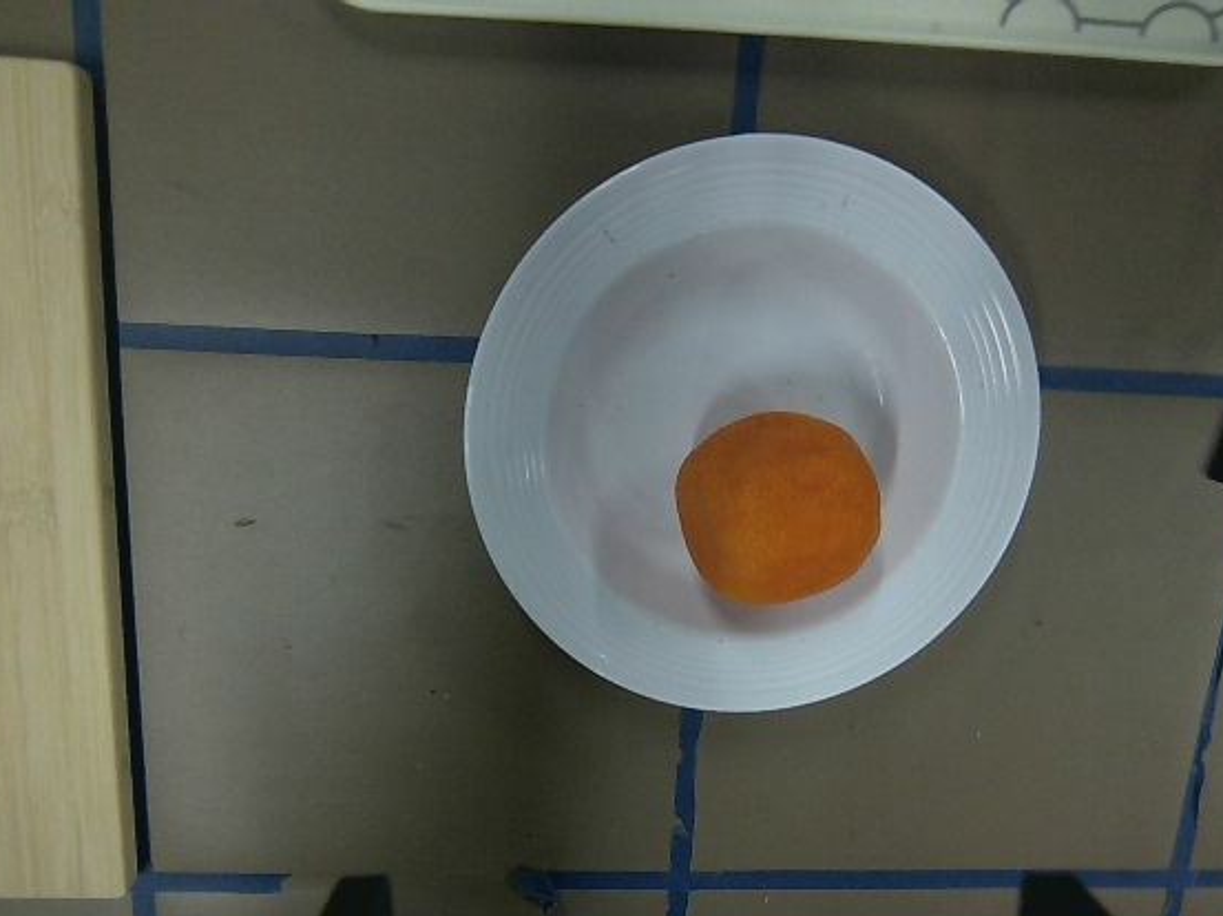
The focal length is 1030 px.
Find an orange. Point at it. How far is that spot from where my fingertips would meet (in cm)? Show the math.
Where the fingertips would meet: at (695, 903), depth ≈ 16.0 cm
Orange: at (775, 492), depth ≈ 36.3 cm
Forward = object depth - fingertip depth = 36.3 - 16.0 = 20.3 cm
Right of the fingertips ≈ 4.4 cm
Down from the fingertips ≈ -7.3 cm
Distance = √(forward² + right² + down²) = √(20.3² + 4.4² + (-7.3)²) = 22.0 cm
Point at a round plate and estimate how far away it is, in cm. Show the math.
Pixel: (735, 277)
Opposite edges: (465, 422), (1038, 422)
Size in the image = 1038 - 465 = 573 px
Real size ≈ 22.3 cm
Distance = focal length · real size / size in the image = 1030 · 22.3 / 573 = 40.1 cm
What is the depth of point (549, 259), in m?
0.372
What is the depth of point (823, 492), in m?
0.365
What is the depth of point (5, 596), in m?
0.408
